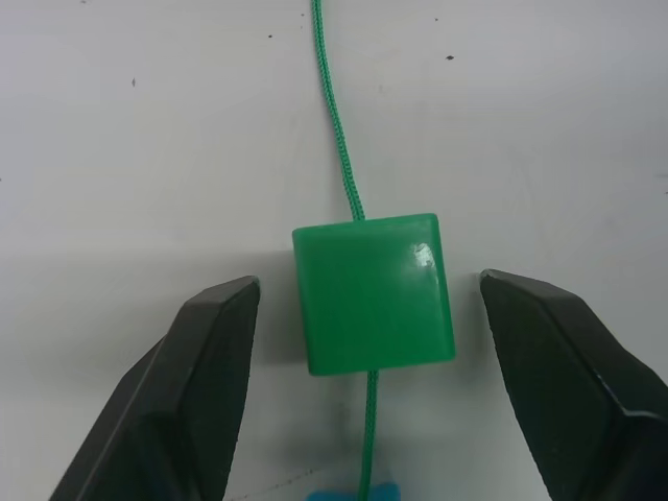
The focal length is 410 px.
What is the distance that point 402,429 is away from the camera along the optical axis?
0.319 ft

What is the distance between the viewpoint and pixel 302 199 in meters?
0.104

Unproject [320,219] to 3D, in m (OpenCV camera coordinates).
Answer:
(-0.003, -0.007, 0.104)

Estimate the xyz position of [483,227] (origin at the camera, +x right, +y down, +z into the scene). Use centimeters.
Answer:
(3.9, -0.6, 10.6)

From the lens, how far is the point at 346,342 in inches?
3.18

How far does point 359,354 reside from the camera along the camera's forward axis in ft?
0.265

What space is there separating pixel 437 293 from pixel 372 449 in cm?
4.3

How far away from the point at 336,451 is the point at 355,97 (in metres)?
0.088

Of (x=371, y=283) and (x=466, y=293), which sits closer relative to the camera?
(x=371, y=283)

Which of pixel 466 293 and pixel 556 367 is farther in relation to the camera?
pixel 466 293

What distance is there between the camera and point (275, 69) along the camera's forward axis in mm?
105

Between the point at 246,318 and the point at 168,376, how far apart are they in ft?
0.063

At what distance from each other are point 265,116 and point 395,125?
3.3 cm

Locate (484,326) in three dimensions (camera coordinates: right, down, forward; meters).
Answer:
(0.037, 0.019, 0.101)

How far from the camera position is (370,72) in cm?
10.6

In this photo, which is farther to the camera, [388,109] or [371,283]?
[388,109]

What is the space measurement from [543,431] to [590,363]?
0.70 inches

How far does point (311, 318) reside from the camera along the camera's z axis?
0.081m

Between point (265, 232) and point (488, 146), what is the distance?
6.1cm

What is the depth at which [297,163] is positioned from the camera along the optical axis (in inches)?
4.11

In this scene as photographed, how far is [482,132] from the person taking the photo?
105mm
